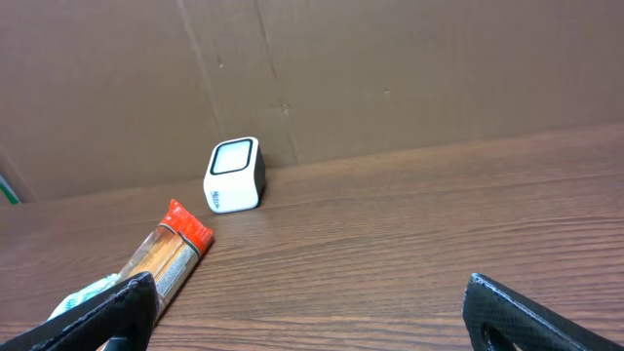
the spot at [465, 187] depth from viewpoint: 45.1 centimetres
distance from camera to the spot at [601, 253]: 30.0 centimetres
further back: the spot at [308, 68] or the spot at [41, 332]: the spot at [308, 68]
